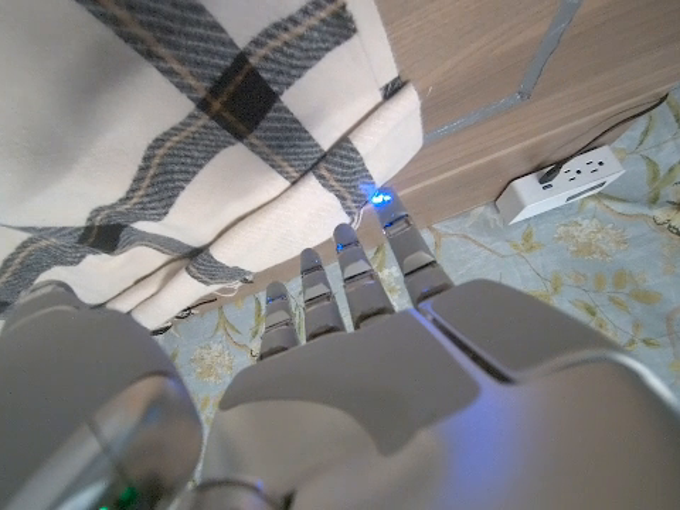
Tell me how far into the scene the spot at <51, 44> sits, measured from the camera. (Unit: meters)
The camera is 0.135 meters from the spot at <51, 44>.
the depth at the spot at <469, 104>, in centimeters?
It's 31.9 centimeters away.
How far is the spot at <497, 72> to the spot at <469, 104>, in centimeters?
I get 3.1 centimeters.
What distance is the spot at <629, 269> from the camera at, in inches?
It's 21.8 inches away.
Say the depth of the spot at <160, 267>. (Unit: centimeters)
Approximately 32.6 centimeters.
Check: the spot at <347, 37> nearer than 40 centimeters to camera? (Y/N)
Y
